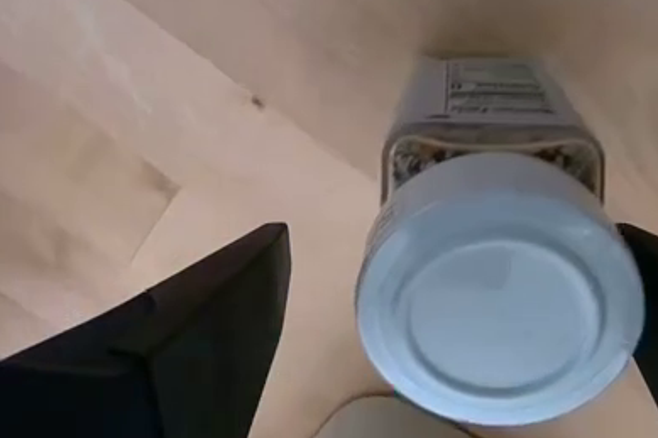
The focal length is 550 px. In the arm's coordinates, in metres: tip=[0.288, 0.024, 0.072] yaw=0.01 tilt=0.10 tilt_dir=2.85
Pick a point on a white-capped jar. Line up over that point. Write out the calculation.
White-capped jar: pixel (499, 306)
Spot straight below the gripper: (456, 247)
Offset right in the image ≈ 0.007 m
Offset up in the image ≈ 0.005 m (measured parallel to the ground, though from here the point appears below the landing spot)
Image right, in the arm's axes = (cos(yaw), sin(yaw)) = (cos(0.01), sin(0.01)) = (1.000, 0.010)
Image up, in the arm's axes = (-sin(yaw), cos(yaw)) = (-0.010, 1.000)
Move = offset right · image right + offset up · image up = 0.007 · (1.000, 0.010) + 0.005 · (-0.010, 1.000) = (0.007, 0.005) m
Goal = tip + move = (0.288, 0.024) + (0.007, 0.005) = (0.295, 0.029) m
Distance to move = √(0.007² + 0.005²) = 0.009 m
Lined up already (within 0.02 m)? 0.009 < 0.02, so yes
